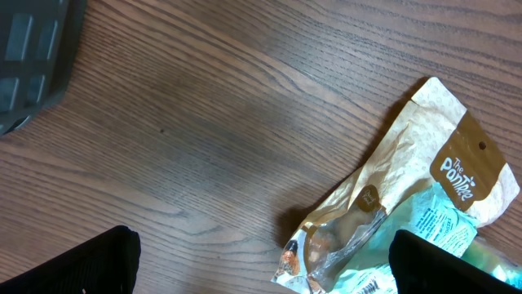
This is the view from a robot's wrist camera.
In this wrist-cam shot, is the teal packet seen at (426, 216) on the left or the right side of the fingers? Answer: right
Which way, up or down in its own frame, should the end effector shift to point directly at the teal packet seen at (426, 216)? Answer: down
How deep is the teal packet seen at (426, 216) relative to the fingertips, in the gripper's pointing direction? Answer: 8.5 centimeters
